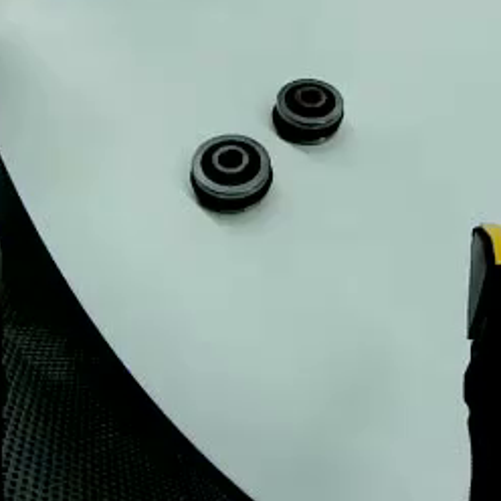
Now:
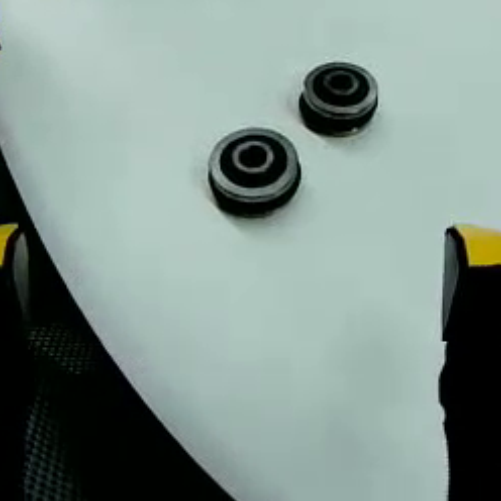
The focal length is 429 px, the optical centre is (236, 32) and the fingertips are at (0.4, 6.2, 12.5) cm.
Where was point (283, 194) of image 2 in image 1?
[257, 193]
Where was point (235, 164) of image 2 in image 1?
[214, 165]
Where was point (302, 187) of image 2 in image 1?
[274, 189]
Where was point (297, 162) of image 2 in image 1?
[270, 166]
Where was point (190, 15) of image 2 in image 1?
[174, 30]
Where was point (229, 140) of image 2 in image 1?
[209, 144]
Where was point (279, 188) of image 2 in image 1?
[253, 187]
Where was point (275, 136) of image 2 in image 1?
[250, 142]
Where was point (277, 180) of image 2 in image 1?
[251, 180]
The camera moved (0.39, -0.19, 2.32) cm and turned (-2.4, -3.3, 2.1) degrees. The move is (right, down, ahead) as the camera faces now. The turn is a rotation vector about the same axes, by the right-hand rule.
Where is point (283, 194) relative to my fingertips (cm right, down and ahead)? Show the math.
Same point in image 1: (257, 193)
Lens distortion: small
With the camera's turn undone = (257, 193) rotated by (2.4, 3.3, -2.1) degrees = (287, 172)
Parallax in y = 172 - 194 = -22 px
Pixels from centre = 172 - 32 = 140 px
Depth = (focal length * move down - pixels from centre * move ahead) / parallax = (429 * (-0.19) - 140 * 2.32) / (-22) = (-81.51 - 324.8) / (-22) = -406.31 / (-22) = 18.5 cm
Right of the camera ~ 2.2 cm
Down from the camera ~ 7.4 cm
From the fingertips = (right, down, depth) - fingertips = (2.2, 7.4, 18.5) - (0.4, 6.2, 12.5) = (1.8, 1.2, 6.0) cm
Between the fingers? no
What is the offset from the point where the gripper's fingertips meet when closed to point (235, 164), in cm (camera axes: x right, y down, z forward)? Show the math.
Same point in image 1: (214, 165)
Lens distortion: small
With the camera's turn undone = (214, 165) rotated by (2.4, 3.3, -2.1) degrees = (243, 146)
Parallax in y = 146 - 164 = -18 px
Pixels from centre = 146 - 32 = 114 px
Depth = (focal length * move down - pixels from centre * move ahead) / parallax = (429 * (-0.19) - 114 * 2.32) / (-18) = (-81.51 - 264.48) / (-18) = -345.99 / (-18) = 19.2 cm
Right of the camera ~ 0.0 cm
Down from the camera ~ 6.1 cm
From the fingertips = (right, down, depth) - fingertips = (0.0, 6.1, 19.2) - (0.4, 6.2, 12.5) = (-0.4, -0.1, 6.7) cm
Between the fingers? no
